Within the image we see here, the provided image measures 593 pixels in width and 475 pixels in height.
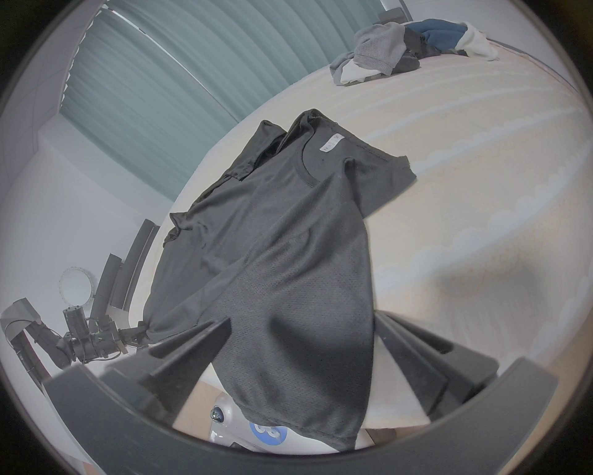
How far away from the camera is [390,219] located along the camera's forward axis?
0.339ft

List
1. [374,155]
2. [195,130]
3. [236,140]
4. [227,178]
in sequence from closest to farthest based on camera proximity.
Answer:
[374,155] → [227,178] → [236,140] → [195,130]

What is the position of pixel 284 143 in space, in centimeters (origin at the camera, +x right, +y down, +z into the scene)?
(-1.9, -15.5, 24.3)

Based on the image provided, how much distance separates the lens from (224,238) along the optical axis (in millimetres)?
215

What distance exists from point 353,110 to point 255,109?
147.8 cm

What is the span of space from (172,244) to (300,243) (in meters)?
0.438

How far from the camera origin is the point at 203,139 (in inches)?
55.77

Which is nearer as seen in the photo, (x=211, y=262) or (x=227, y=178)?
(x=211, y=262)

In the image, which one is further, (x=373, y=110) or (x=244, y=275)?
(x=373, y=110)

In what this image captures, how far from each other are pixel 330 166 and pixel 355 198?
0.168ft

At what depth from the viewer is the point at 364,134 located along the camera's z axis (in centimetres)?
16.1

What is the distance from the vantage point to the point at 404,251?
0.291 feet

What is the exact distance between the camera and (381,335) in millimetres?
73

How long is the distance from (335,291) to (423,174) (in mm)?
114

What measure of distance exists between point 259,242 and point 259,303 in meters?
0.055

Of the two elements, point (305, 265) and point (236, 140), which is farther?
point (236, 140)

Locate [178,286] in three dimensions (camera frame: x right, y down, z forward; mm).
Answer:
(-213, 89, 244)

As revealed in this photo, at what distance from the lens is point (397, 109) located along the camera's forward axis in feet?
0.496

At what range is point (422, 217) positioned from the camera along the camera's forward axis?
0.295 ft

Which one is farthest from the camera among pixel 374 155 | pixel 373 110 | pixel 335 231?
pixel 373 110

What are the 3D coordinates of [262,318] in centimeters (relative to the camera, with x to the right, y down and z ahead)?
(-2.5, 6.2, 11.4)

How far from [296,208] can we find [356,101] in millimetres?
245

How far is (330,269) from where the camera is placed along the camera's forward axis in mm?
109
